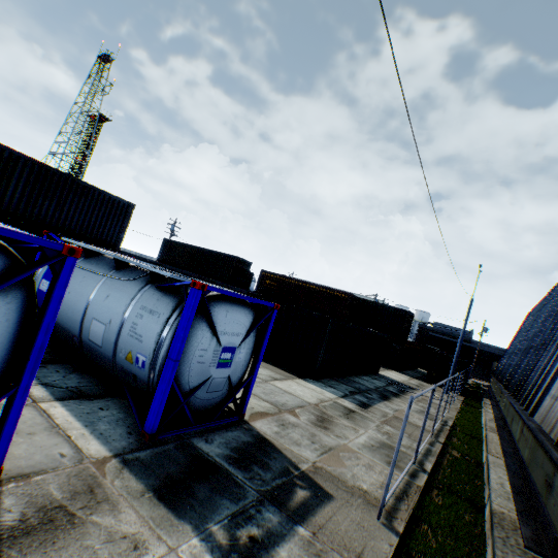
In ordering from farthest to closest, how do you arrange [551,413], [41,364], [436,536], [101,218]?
[101,218] > [551,413] > [41,364] > [436,536]

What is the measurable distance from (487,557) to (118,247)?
20.3 m

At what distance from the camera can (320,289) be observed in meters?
36.9

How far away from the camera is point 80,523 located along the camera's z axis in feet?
12.7

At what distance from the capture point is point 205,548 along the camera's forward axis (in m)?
4.09

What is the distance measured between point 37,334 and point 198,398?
144 inches

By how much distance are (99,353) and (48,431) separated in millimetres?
2298

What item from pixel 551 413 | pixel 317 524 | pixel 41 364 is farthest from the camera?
pixel 551 413

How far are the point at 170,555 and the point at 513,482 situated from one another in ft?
28.6

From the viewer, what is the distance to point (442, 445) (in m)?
12.4

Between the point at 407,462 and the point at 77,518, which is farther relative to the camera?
the point at 407,462

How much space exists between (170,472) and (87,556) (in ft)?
6.11

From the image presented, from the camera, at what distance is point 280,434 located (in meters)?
8.18

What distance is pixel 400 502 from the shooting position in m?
6.74

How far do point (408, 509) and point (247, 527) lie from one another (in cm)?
373

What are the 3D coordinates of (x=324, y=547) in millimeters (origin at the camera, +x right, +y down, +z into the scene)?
(642, 3825, 4776)

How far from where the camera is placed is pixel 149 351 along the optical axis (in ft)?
21.3

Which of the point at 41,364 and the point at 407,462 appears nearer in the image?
the point at 41,364

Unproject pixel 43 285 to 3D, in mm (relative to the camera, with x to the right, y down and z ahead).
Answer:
(-6627, 177, 9256)

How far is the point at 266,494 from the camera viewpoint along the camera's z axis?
558cm

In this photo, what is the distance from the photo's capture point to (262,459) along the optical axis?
6.70 meters

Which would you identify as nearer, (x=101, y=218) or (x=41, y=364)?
(x=41, y=364)

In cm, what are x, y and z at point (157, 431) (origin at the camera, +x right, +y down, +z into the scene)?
(-229, 287, 623)
